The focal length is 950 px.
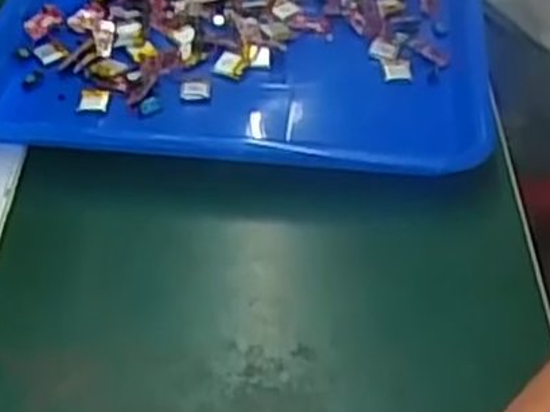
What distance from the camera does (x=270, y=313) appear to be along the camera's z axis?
0.495 metres

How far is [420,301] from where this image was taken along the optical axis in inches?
20.10

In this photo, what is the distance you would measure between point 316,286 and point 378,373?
0.202 ft

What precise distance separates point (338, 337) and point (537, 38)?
0.559 metres

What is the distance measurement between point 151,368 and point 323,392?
0.085 meters

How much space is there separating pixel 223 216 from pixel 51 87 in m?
0.160

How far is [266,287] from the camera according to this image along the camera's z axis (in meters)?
0.508

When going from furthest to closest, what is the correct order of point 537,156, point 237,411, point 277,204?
point 537,156 > point 277,204 > point 237,411

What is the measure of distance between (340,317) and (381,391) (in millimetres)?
46

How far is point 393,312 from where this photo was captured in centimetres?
50.4

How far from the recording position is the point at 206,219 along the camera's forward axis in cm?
56.1

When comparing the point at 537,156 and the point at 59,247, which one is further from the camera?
the point at 537,156

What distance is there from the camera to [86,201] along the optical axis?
1.852ft

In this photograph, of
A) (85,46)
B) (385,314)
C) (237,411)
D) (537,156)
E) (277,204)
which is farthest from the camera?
(537,156)

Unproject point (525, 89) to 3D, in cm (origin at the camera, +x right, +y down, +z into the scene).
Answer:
(24.5, -11.5, 94.4)

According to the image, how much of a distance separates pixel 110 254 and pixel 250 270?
0.260ft

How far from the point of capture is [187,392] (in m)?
0.461

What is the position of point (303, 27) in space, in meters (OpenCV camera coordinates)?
(0.020, -0.128, 0.682)

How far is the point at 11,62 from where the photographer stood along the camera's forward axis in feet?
2.122

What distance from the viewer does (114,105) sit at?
611 millimetres

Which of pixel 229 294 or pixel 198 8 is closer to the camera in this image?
pixel 229 294

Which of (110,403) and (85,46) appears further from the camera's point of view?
(85,46)

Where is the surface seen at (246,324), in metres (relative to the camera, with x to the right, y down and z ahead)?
(-0.015, 0.061, 0.491)
